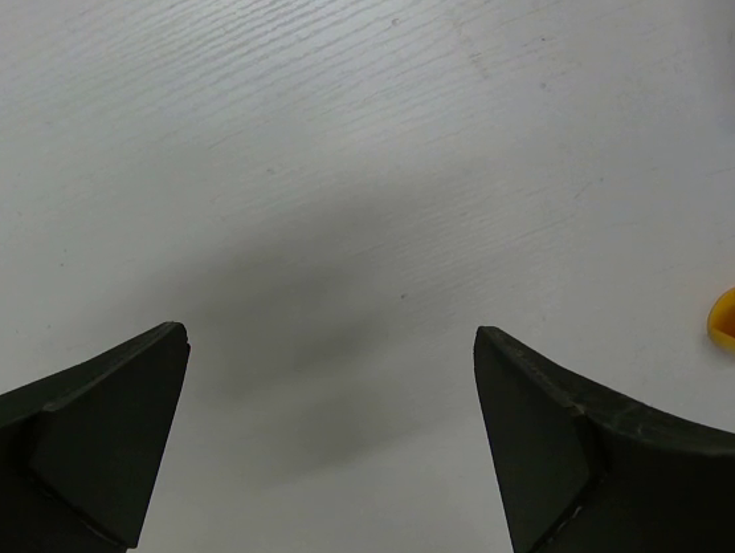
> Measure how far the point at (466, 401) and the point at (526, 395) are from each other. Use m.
0.180 m
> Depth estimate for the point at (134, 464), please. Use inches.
4.5 in
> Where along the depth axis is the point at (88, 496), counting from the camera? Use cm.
9.4 cm
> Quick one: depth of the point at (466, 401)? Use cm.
28.0 cm
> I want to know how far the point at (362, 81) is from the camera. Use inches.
8.9 in
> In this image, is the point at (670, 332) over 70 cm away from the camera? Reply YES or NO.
NO
